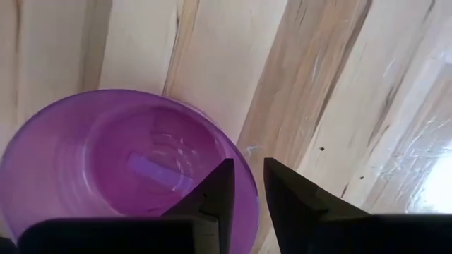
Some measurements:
lateral correction for the purple bowl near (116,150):
left 81 mm
fingertip plane to the purple bowl:
34 mm
